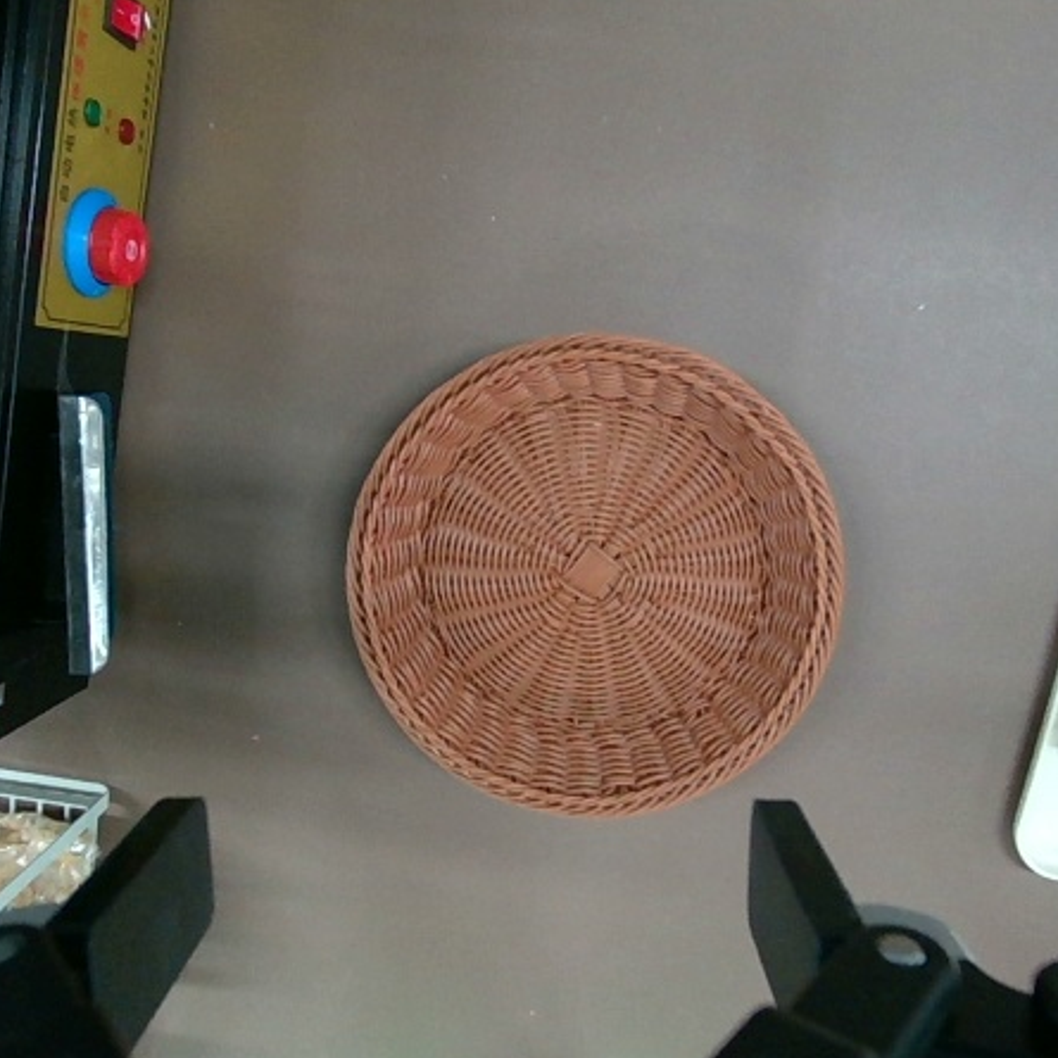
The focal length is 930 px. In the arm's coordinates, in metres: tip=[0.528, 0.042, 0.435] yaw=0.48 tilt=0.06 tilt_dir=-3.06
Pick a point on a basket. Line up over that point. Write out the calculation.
Basket: pixel (595, 576)
Where the gripper would land: (569, 506)
Offset right in the image ≈ 0.017 m
Offset up in the image ≈ -0.046 m
Image right, in the arm's axes = (cos(yaw), sin(yaw)) = (cos(0.48), sin(0.48)) = (0.887, 0.462)
Image up, in the arm's axes = (-sin(yaw), cos(yaw)) = (-0.462, 0.887)
Move = offset right × image right + offset up × image up = 0.017 × (0.887, 0.462) + (-0.046) × (-0.462, 0.887) = (0.036, -0.033) m
Target = tip + move = (0.528, 0.042) + (0.036, -0.033) = (0.564, 0.009) m
Distance to move = √(0.036² + (-0.033)²) = 0.049 m
Lined up before moving (within 0.02 m)? 0.049 ≥ 0.02, so no
